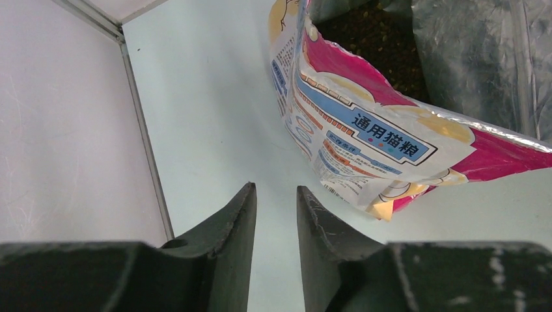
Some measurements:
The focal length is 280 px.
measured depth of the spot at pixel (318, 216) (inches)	3.9
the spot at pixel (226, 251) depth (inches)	2.7
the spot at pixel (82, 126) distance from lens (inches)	18.7
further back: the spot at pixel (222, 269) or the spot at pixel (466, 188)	spot at pixel (466, 188)
